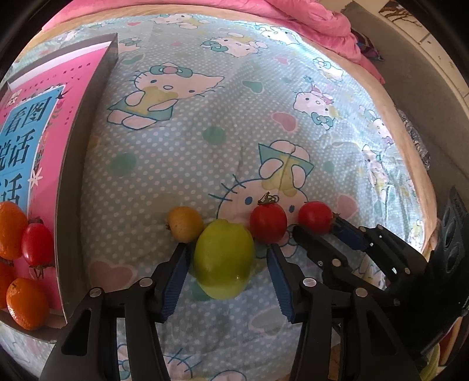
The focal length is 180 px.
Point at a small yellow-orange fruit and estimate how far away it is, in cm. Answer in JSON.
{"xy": [185, 224], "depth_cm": 10.8}
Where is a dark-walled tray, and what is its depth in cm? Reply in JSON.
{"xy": [76, 176], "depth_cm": 9.3}
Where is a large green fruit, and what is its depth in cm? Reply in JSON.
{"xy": [224, 258], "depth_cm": 9.8}
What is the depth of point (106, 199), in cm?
10.5
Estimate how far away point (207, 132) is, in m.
0.15
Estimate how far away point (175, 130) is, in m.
0.14
